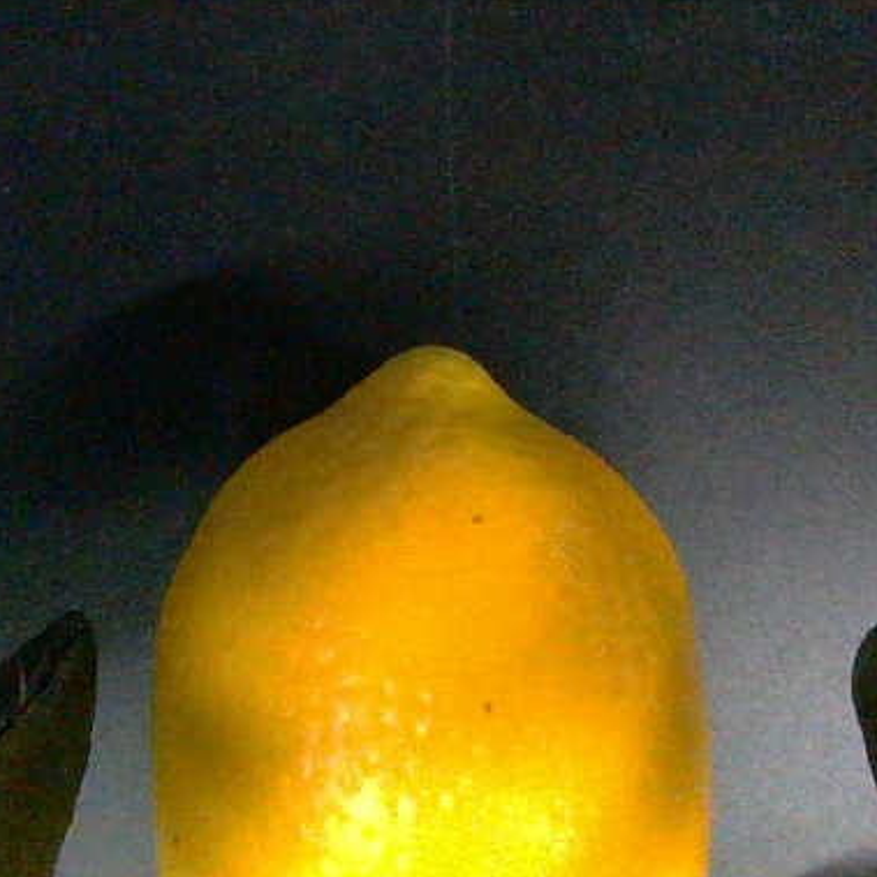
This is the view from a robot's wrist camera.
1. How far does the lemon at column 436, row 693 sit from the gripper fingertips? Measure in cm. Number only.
2.1
